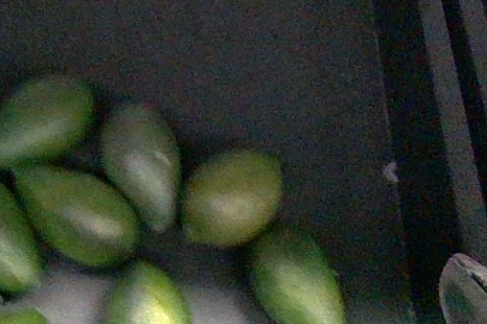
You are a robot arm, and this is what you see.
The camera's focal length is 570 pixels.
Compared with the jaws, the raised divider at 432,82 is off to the right.
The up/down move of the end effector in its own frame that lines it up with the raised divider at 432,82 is 13 cm down.
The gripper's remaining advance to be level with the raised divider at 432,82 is 37 cm.
